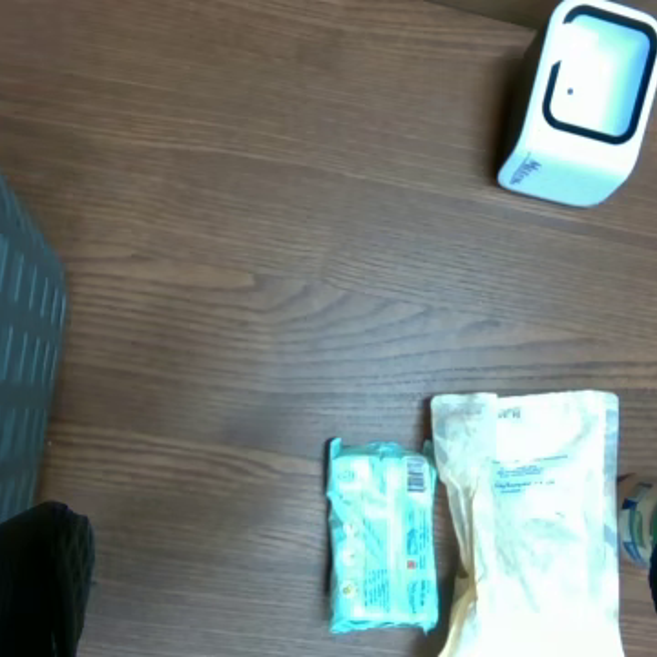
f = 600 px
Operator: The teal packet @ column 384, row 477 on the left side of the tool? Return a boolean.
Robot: false
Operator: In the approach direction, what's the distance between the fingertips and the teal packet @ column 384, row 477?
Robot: 9.7 in
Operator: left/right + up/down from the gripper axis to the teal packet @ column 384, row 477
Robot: 0.4 in to the right, then 7.7 in down
